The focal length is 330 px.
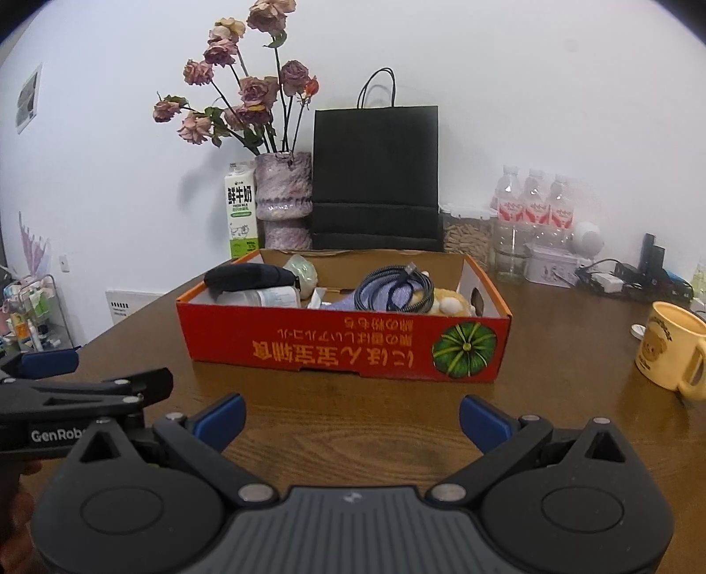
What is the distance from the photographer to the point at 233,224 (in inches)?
27.77

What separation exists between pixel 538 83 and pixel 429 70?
0.820ft

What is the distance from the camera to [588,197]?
1.879ft

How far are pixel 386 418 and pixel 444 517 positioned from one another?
0.699 ft

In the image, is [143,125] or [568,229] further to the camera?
[143,125]

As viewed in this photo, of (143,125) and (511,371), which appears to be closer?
(511,371)

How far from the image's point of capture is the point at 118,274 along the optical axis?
1018 mm

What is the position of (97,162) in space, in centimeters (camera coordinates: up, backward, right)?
(58.7, -84.4, -96.5)

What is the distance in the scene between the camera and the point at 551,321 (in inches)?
16.12

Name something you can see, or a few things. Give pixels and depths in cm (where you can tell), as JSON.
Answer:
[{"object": "yellow bear mug", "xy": [671, 351]}, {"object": "dark pouch", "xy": [249, 278], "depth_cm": 33.7}, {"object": "red cardboard box", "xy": [344, 349], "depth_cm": 29.3}, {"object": "plastic bottle", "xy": [265, 297], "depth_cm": 35.0}, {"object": "coiled dark cable", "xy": [397, 287]}, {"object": "yellow plush toy", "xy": [450, 306], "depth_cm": 34.4}]

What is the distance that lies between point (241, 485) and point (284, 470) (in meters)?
0.17

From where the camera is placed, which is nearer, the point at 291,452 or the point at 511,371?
the point at 291,452

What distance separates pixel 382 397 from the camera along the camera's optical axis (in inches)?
11.04

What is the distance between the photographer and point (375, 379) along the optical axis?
305 millimetres

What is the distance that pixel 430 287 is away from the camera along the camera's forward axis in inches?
13.64

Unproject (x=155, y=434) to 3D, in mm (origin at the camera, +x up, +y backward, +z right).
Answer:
(-32, -75, -55)

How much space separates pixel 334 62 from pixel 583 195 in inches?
25.51

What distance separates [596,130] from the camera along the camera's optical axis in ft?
1.64
